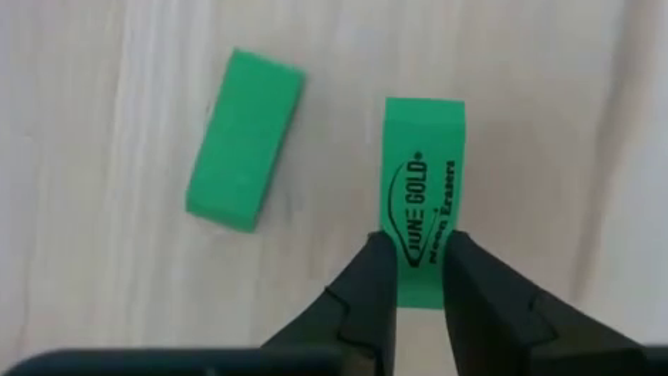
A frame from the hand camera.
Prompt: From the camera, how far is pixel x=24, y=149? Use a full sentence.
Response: The depth at pixel x=24, y=149 is 5.4 inches.

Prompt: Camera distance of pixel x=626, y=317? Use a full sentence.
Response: The picture puts pixel x=626, y=317 at a depth of 5.2 inches.

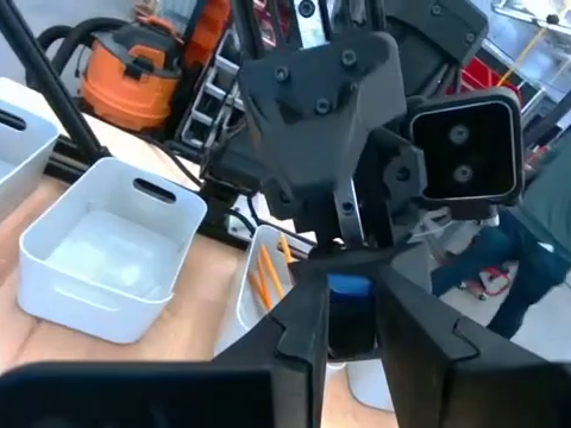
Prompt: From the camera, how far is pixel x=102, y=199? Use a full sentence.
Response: The depth at pixel x=102, y=199 is 19.8 inches.

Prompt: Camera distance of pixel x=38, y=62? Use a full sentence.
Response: The picture puts pixel x=38, y=62 at a depth of 17.4 inches.

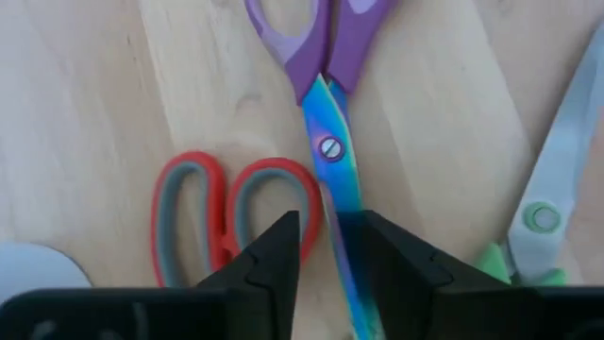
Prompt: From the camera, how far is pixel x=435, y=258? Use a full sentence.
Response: The depth at pixel x=435, y=258 is 2.7 inches.

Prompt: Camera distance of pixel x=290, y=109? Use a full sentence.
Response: The picture puts pixel x=290, y=109 at a depth of 4.6 inches.

